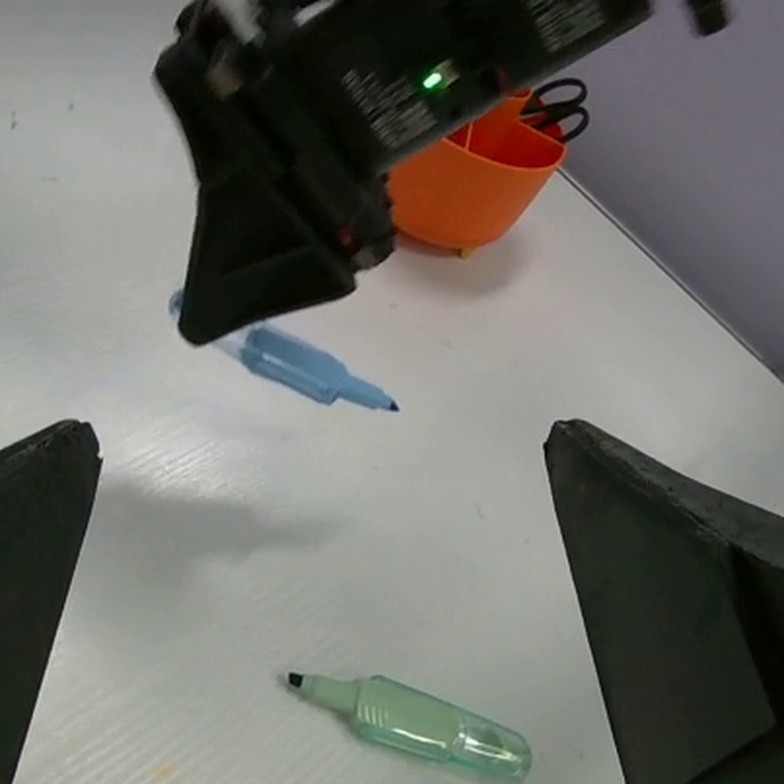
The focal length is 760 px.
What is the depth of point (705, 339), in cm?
63.9
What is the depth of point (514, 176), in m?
0.49
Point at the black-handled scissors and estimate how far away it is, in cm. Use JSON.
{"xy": [545, 111], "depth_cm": 55.4}
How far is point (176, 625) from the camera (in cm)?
32.1
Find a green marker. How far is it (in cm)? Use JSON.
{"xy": [386, 711], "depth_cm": 32.7}
